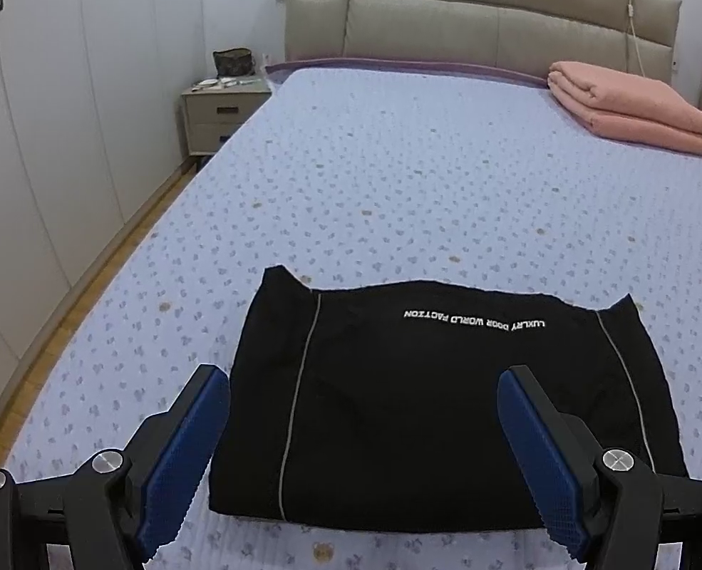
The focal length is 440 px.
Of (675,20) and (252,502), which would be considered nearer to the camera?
(252,502)

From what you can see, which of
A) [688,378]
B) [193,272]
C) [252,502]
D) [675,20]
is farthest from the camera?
[675,20]

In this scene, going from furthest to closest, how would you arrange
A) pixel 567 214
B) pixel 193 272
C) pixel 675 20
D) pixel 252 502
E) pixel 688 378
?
1. pixel 675 20
2. pixel 567 214
3. pixel 193 272
4. pixel 688 378
5. pixel 252 502

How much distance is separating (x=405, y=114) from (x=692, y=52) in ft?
6.263

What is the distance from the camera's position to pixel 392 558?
391 mm

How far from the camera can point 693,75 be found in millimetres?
1722

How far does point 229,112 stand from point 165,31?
19.55 inches

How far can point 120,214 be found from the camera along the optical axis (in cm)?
158.8

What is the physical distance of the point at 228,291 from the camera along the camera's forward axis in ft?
2.253

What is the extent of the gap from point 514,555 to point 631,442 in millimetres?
185

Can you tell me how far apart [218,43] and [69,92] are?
1.076 meters

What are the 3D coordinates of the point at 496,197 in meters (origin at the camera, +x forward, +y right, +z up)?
(0.941, 0.329, 0.197)

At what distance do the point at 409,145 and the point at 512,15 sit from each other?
1.060 m

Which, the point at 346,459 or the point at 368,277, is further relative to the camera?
the point at 368,277

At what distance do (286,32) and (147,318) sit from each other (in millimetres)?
1575

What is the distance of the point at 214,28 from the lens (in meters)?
1.912

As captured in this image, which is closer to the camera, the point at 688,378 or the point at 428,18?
the point at 688,378

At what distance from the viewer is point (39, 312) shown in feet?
3.862

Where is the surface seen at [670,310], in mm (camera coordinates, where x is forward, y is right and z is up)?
(643, 579, -59)

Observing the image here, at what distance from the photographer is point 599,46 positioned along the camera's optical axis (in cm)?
156.9

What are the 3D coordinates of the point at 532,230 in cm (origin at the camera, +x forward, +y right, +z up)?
(84.3, 37.3, 10.8)

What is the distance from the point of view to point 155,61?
1.566 meters

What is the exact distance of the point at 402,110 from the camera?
53.26 inches
